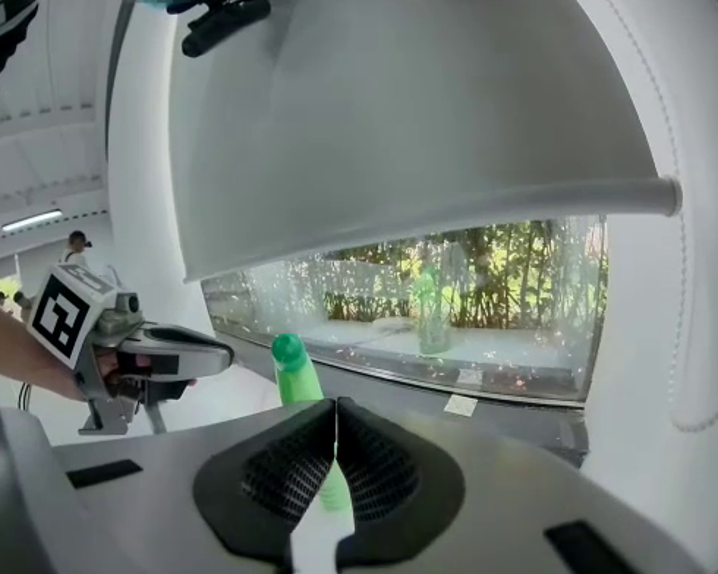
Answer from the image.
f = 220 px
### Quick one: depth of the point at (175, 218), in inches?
19.5 in

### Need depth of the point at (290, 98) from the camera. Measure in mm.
182 mm

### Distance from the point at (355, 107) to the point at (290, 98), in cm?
8.8 cm

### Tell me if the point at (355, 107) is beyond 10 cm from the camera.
Yes

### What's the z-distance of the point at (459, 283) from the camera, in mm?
357 mm

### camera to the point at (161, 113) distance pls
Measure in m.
0.420 m

